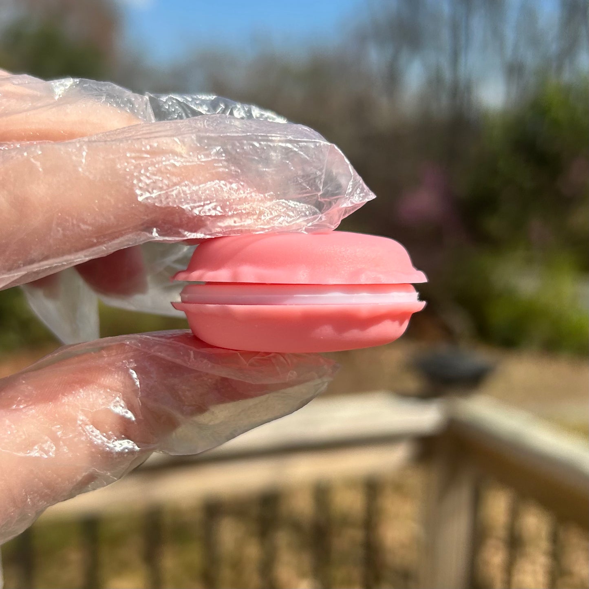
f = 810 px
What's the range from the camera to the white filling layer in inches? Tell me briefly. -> It's about 5.2 inches away.
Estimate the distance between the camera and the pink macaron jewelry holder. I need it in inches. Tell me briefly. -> The pink macaron jewelry holder sits about 5.2 inches away.
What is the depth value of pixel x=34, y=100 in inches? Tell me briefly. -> Pixel x=34, y=100 sits about 5.8 inches away.
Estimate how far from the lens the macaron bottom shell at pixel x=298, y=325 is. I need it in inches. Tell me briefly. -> I'd say 5.3 inches.
